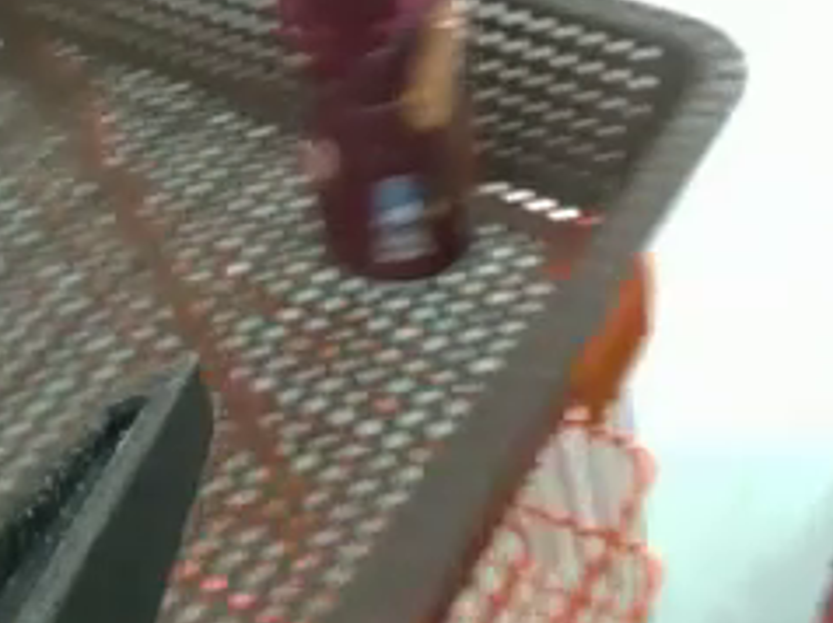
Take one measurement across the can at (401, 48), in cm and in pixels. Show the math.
Real size ~ 4.8 cm
Edges: (307, 60), (460, 42)
Apparent size = sqrt((460 - 307)**2 + (60 - 42)**2) = 154 px
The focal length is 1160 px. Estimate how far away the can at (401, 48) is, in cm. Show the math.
Depth = focal length * real size / apparent size = 1160 * 4.8 / 154 = 36.2 cm
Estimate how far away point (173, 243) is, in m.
0.449
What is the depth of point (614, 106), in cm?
43.4
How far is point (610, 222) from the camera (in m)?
0.368
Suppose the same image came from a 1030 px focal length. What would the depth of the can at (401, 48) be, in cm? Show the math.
Depth = focal length * real size / apparent size = 1030 * 4.8 / 154 = 32.1 cm
